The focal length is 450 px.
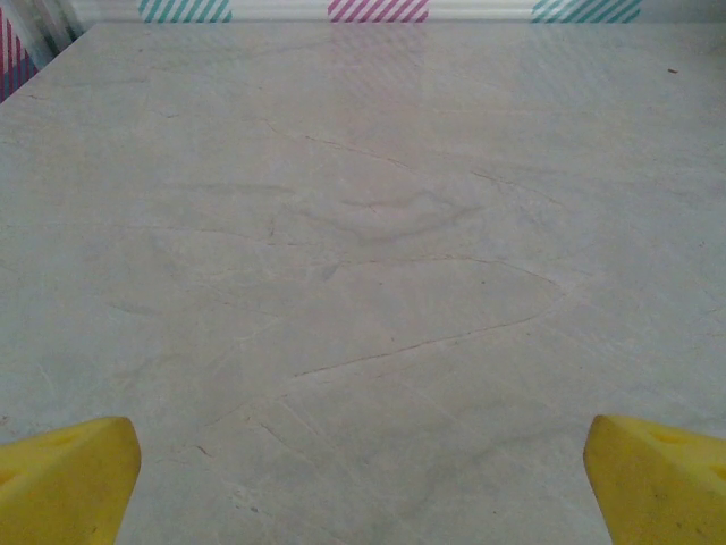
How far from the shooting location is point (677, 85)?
0.975 feet

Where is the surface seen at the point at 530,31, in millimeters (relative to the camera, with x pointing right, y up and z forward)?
(142, 198, 360)

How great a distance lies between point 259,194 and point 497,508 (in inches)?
7.10

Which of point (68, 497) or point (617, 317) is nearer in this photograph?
point (68, 497)

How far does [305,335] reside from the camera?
180mm

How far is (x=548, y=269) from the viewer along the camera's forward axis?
19.8cm

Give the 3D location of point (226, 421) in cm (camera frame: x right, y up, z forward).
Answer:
(-4.6, -5.2, 15.7)

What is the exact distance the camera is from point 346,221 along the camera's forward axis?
22.1cm

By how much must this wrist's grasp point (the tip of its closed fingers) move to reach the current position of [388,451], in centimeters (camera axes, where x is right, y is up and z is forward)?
(1.0, -2.4, 5.6)

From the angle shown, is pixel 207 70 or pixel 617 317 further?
pixel 207 70

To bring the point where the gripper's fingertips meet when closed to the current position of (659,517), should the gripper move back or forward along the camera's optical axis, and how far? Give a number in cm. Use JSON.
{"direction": "back", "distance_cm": 2.0}

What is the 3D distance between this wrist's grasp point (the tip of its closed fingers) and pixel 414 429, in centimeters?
6.6

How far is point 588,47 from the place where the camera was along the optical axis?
338 millimetres

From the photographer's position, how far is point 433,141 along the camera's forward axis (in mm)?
264

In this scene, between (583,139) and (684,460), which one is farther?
(583,139)

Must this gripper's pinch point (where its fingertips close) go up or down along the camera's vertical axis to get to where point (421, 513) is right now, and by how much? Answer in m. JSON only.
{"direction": "down", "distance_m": 0.039}

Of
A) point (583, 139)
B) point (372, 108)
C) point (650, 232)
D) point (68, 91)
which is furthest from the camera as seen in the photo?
point (68, 91)

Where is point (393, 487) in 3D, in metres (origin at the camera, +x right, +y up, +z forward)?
(0.012, -0.068, 0.142)

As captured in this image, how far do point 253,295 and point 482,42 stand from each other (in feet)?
0.94

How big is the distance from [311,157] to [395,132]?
55 millimetres

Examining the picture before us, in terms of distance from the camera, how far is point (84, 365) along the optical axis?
0.571ft

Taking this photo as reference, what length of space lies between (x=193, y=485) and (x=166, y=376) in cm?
4.4

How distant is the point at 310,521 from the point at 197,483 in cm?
3.9

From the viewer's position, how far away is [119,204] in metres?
0.24

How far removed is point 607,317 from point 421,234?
8.7cm

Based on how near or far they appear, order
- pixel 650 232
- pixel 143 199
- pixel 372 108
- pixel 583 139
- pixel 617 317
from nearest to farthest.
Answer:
pixel 617 317
pixel 650 232
pixel 143 199
pixel 583 139
pixel 372 108

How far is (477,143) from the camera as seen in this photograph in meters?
0.26
